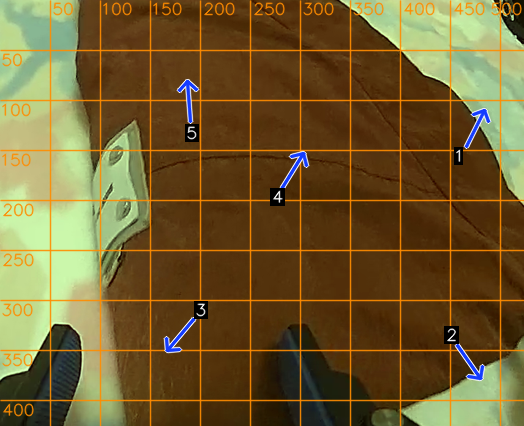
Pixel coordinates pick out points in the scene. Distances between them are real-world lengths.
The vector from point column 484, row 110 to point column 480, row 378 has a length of 30 cm.
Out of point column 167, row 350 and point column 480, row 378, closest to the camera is point column 167, row 350.
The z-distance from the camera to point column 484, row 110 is 43 cm.
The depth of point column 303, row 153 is 20 cm.
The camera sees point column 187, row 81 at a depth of 21 cm.
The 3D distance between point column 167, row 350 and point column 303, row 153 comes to 10 cm.
